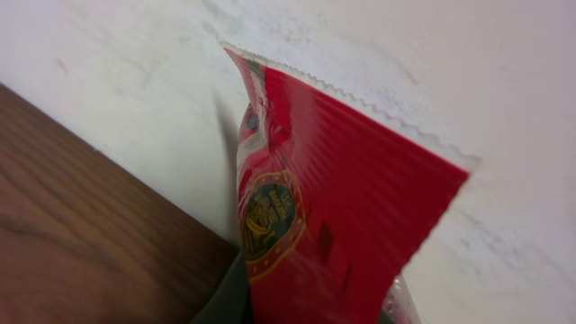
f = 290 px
I'd like the distance from the camera to the point at (x=80, y=157). -> 211 millimetres.
Checking: how far is the point at (x=76, y=207) from the point at (x=476, y=205)? -> 254 millimetres.
What's the length of the vector from the point at (x=253, y=287) to the point at (x=408, y=58)? -> 134 millimetres.
how far is the point at (x=537, y=197) from the point at (x=336, y=72) in real life -> 139 millimetres.
